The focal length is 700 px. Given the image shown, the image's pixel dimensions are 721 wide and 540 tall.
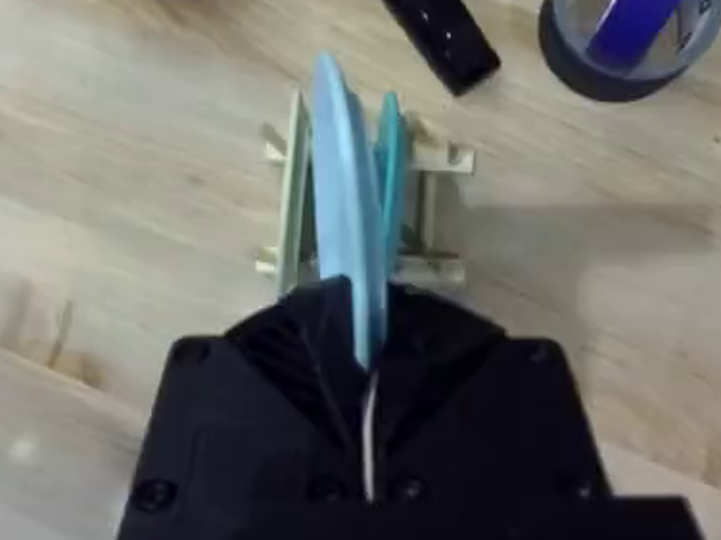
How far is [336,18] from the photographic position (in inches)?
17.37

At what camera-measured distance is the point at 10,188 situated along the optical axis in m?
0.457

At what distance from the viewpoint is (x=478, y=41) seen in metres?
0.395

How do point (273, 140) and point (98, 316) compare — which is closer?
point (273, 140)

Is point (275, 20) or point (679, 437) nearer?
point (679, 437)

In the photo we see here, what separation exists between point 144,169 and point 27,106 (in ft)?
0.300

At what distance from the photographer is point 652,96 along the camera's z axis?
423 mm

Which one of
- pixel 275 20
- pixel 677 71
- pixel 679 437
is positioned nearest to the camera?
pixel 677 71

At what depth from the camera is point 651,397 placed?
0.418 meters

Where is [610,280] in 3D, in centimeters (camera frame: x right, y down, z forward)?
(15.0, 0.6, 42.2)

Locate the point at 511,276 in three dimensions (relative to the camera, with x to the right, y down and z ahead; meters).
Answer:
(0.091, 0.004, 0.427)

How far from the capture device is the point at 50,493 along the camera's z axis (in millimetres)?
448

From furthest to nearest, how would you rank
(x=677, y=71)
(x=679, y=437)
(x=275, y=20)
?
(x=275, y=20) > (x=679, y=437) > (x=677, y=71)

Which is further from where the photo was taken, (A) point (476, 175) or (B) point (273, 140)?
(A) point (476, 175)

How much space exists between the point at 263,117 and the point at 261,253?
0.088 metres

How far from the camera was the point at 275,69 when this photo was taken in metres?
0.444

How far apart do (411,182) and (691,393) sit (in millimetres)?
207

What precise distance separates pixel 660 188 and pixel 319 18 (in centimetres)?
23.6

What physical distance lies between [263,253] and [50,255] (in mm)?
143

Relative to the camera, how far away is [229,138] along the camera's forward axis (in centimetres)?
44.5

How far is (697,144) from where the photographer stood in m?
0.420

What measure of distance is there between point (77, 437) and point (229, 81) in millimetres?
247

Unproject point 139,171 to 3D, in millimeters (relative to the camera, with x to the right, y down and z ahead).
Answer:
(-143, -64, 450)
